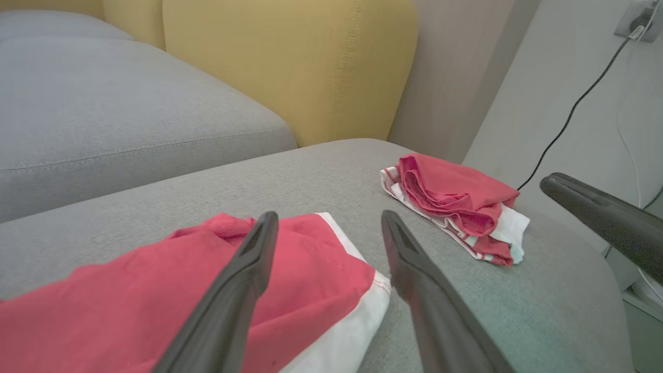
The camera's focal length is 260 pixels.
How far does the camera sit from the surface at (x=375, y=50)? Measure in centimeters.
60.7 cm

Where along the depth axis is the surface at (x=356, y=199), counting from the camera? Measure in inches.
12.3 in

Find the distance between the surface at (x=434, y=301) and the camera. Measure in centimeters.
6.5 cm

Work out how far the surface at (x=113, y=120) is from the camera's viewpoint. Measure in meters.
0.427 m

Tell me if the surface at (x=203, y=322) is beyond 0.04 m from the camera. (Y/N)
Y

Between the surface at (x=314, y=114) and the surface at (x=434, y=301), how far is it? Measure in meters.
0.632 m

